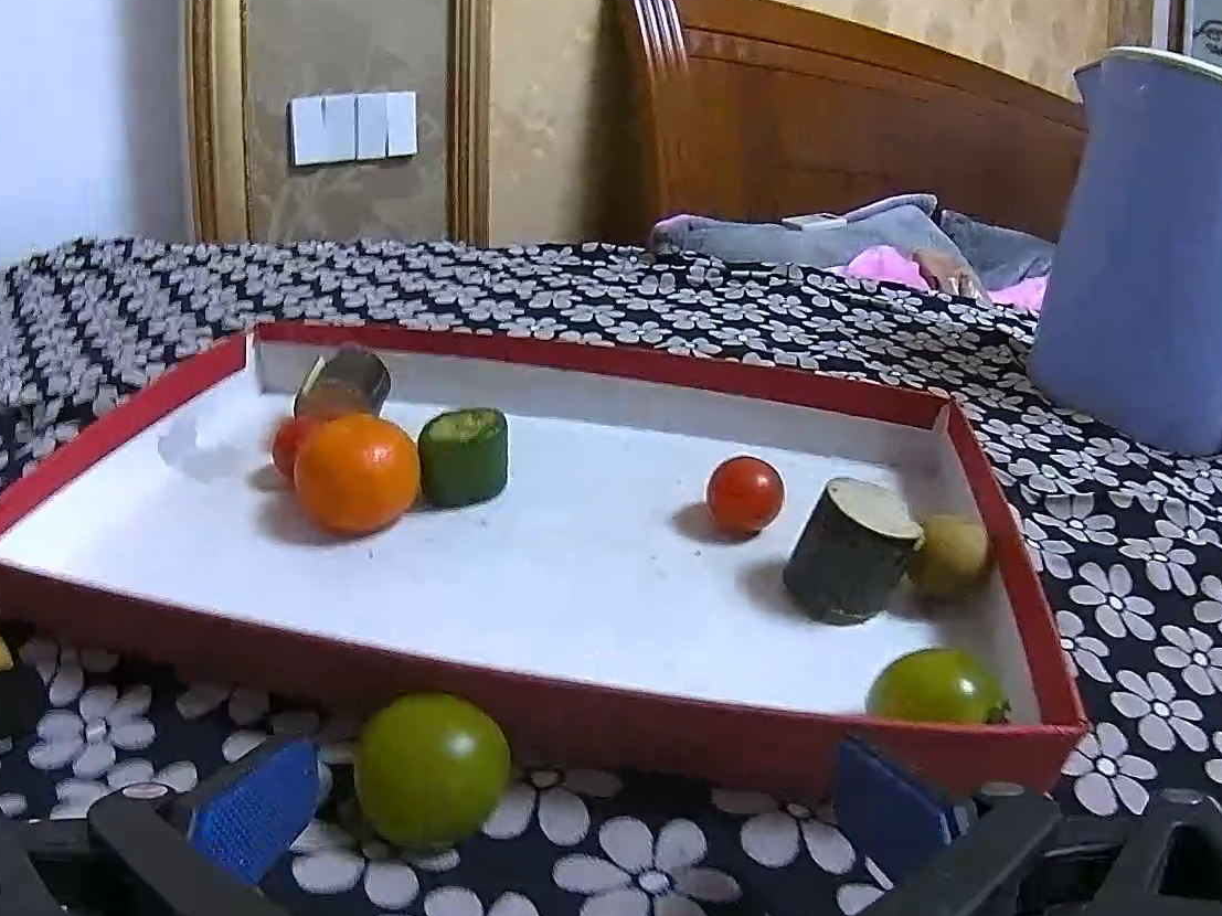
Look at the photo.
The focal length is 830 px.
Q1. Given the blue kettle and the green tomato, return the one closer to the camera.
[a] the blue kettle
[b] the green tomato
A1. b

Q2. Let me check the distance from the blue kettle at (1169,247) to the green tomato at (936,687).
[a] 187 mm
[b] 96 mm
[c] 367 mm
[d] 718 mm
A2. c

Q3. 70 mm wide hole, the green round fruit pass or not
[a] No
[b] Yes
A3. b

